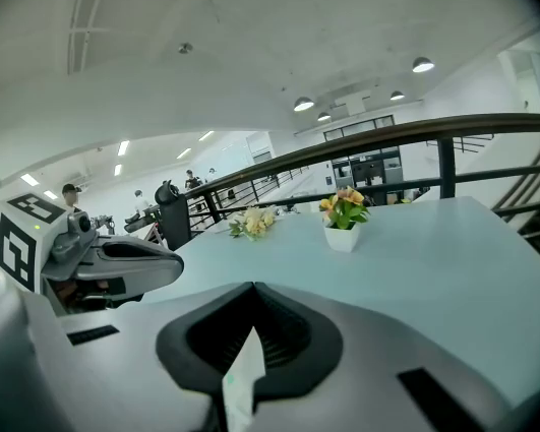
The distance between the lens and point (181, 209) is 106.8 cm.
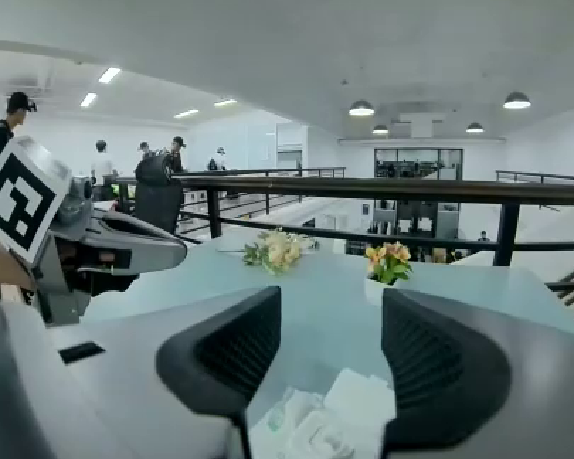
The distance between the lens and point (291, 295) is 53.4 cm.
